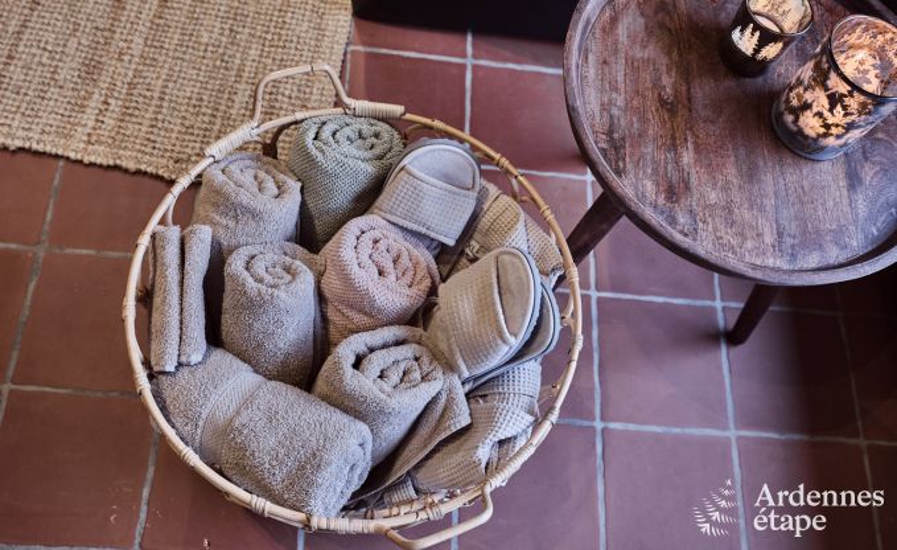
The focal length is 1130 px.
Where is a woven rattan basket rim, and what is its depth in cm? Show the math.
Position in the image: (395, 513)
Opposite edges: (256, 89), (455, 533)
Span in pixels = sqrt((455 - 256)**2 + (533 - 89)**2) = 487 px
Actual span ~ 54.1 cm
Distance = focal length * actual span / span in pixels = 1130 * 54.1 / 487 = 125.5 cm
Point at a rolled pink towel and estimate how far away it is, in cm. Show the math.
Position in the image: (371, 278)
Opposite edges: (328, 343), (406, 239)
Span in pixels = sqrt((406 - 328)**2 + (343 - 239)**2) = 130 px
Actual span ~ 15.2 cm
Distance = focal length * actual span / span in pixels = 1130 * 15.2 / 130 = 132.1 cm
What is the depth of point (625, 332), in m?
1.673
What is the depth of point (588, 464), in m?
1.586
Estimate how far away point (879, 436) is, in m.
1.656
